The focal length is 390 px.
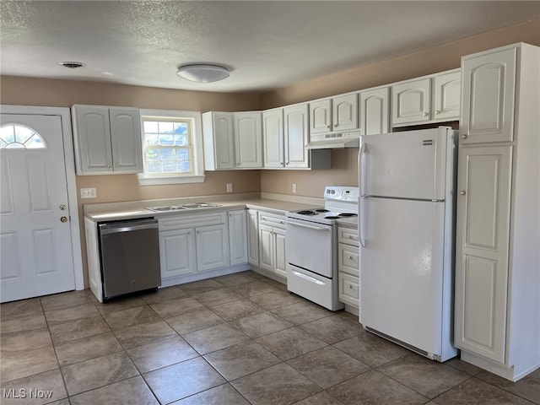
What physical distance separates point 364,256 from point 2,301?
12.5ft

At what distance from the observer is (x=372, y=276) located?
312cm

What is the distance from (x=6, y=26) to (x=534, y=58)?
133 inches

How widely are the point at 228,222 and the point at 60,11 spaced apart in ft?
9.80

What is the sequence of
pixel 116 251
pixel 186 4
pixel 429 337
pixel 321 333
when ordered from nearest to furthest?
pixel 186 4
pixel 429 337
pixel 321 333
pixel 116 251

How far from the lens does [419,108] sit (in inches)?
125

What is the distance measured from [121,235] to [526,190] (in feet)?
11.8

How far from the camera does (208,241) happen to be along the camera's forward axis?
15.6 feet

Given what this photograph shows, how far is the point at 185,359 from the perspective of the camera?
2896mm

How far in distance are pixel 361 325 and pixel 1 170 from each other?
12.9 ft

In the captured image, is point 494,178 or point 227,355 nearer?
point 494,178

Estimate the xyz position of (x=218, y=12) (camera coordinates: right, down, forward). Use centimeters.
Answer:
(-32, -119, 243)

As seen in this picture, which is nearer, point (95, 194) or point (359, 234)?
point (359, 234)

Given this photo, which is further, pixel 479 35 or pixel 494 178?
pixel 479 35

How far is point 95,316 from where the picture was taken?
148 inches

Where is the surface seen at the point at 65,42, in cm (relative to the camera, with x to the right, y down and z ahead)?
(-155, -121, 294)

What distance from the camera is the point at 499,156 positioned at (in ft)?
7.89

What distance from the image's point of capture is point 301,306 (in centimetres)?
388

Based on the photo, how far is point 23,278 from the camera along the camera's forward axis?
4.23 m

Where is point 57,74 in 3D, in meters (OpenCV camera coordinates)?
(-2.19, -1.32, 4.01)

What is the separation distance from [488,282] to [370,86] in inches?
89.0

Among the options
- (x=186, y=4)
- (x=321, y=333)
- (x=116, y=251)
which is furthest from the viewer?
(x=116, y=251)

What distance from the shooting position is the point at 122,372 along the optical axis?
274cm
